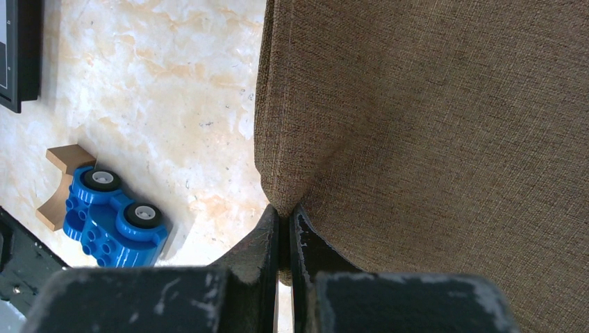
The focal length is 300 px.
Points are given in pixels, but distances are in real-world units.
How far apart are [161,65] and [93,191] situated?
111mm

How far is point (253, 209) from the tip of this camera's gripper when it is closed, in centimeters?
7.0

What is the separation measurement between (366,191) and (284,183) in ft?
0.171

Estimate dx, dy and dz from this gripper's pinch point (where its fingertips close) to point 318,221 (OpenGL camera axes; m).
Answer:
(0.017, -0.008, -0.011)

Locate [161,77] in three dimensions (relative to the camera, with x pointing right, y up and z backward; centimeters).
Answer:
(-9.6, 6.5, -21.4)

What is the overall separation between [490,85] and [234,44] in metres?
0.144

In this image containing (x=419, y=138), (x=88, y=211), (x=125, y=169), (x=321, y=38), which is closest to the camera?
(x=321, y=38)

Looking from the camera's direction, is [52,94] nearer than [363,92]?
No

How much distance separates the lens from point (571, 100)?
0.431 feet

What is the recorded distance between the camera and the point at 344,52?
0.134 meters

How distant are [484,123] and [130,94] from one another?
23.5 cm

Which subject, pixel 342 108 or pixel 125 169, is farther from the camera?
pixel 125 169

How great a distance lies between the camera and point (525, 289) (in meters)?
0.155

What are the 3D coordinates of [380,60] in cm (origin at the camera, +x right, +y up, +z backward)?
(4.2, 5.2, -14.5)

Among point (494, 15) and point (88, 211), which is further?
point (88, 211)

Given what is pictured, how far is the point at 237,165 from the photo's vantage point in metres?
0.210

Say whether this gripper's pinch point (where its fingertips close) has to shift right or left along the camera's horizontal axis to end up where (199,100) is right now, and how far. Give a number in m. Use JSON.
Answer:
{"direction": "left", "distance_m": 0.062}

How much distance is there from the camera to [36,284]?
33.7 centimetres

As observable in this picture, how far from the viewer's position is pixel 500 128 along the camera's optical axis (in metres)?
0.141

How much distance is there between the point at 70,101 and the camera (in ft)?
0.830

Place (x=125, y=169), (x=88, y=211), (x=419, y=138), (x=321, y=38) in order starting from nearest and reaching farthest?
(x=321, y=38)
(x=419, y=138)
(x=88, y=211)
(x=125, y=169)

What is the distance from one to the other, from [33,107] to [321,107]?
288 mm

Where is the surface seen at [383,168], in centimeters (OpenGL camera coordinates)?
(4.6, 0.0, -15.6)

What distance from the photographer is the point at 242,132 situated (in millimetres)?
202

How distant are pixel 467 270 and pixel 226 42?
19.4cm

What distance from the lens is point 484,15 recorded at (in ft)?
0.435

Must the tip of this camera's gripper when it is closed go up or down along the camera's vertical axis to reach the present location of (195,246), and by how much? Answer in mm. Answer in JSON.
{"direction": "down", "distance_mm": 43}
